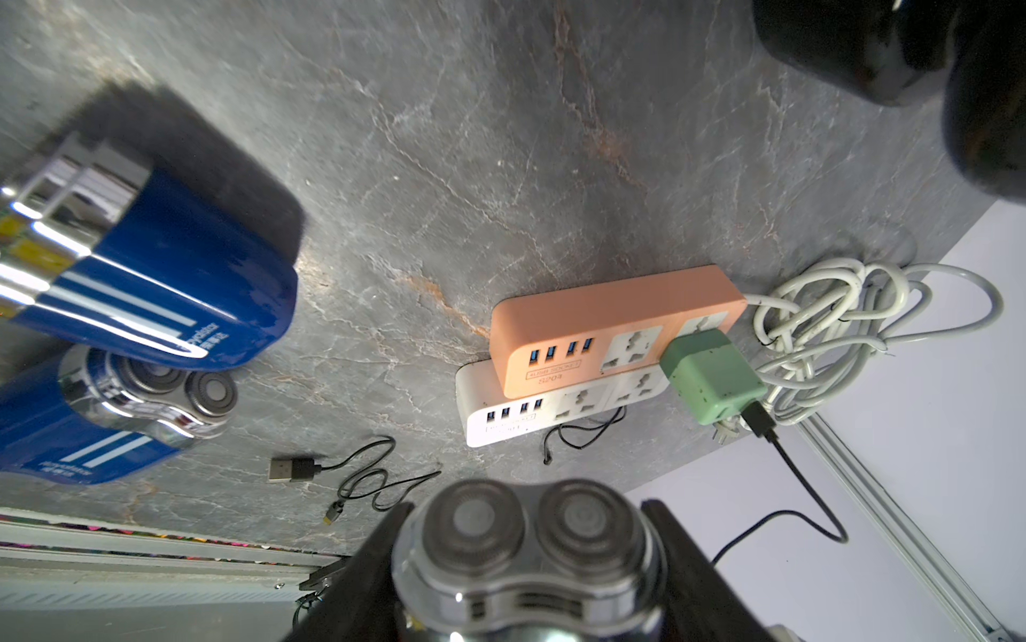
Operator: Please work out how wide the green adapter is. (in centimetres) Leave out the unit.
Robot: 4.4
Operator: Compute the depth of the green adapter in camera coordinates. (in centimetres) Leave out the unit.
Robot: 20.8
Operator: Estimate depth: the white power strip. (in centimetres) Leave out the unit.
Robot: 22.7
Operator: How far is the white power strip at pixel column 499, row 422 to the green adapter at pixel column 710, row 378 (centimetres)? Leave out the unit.
Robot: 12.7
